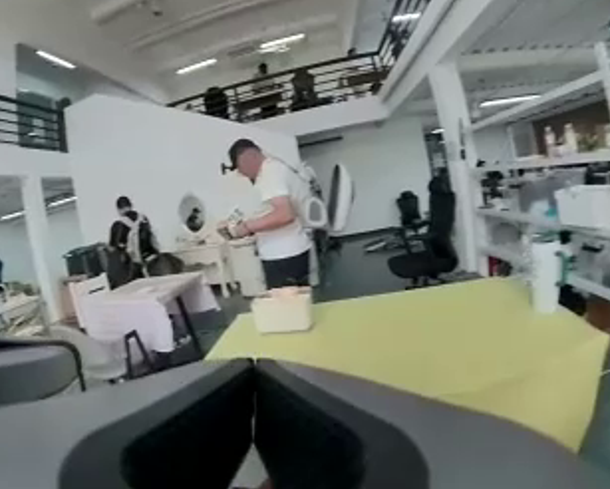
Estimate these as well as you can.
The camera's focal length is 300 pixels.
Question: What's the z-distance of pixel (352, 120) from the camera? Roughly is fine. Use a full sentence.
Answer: Pixel (352, 120) sits 536 cm from the camera.

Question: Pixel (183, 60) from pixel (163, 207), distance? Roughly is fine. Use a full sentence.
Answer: The actual distance between pixel (183, 60) and pixel (163, 207) is close to 592 cm.

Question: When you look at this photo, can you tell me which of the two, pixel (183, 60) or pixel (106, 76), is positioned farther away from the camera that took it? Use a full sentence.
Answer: Comparing how far pixel (183, 60) and pixel (106, 76) are from the camera, the farther is pixel (183, 60).

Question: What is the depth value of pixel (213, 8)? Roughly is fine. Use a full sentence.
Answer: In this image, the depth of pixel (213, 8) is roughly 567 cm.

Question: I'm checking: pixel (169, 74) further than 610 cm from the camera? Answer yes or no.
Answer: Yes

